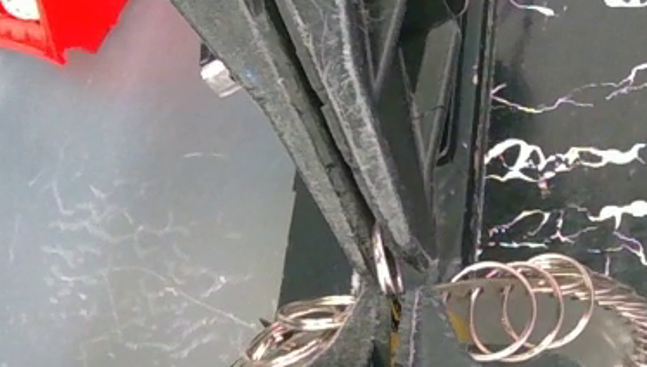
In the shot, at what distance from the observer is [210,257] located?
517 millimetres

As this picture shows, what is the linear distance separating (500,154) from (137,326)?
271 millimetres

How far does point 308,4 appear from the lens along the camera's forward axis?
0.483 ft

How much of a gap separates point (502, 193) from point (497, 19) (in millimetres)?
125

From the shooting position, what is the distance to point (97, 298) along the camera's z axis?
558 millimetres

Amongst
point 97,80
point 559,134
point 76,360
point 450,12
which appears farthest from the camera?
point 97,80

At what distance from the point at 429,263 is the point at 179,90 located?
49.0 centimetres

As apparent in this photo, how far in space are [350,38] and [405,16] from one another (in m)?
0.048

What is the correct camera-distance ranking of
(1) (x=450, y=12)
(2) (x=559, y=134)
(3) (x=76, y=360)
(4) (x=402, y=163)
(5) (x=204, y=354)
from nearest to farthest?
(4) (x=402, y=163) → (1) (x=450, y=12) → (2) (x=559, y=134) → (5) (x=204, y=354) → (3) (x=76, y=360)

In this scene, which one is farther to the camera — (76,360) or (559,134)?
(76,360)

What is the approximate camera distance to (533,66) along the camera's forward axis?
446 mm

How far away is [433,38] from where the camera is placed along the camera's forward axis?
192 mm

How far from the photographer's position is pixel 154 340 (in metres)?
0.511

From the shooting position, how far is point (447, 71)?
0.186 m

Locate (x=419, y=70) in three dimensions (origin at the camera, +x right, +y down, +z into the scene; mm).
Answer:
(24, -28, 186)

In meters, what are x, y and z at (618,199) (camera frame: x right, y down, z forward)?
(0.157, 0.008, 0.380)

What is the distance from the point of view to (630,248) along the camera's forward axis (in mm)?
365

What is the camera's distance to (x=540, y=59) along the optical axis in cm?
44.5

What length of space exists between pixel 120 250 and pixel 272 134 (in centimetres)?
14.1

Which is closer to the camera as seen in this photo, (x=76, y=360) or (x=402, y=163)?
(x=402, y=163)

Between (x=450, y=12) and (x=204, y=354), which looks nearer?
(x=450, y=12)

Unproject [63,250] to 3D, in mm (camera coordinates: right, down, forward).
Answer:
(-194, 51, 603)

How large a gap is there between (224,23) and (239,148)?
15.52 inches
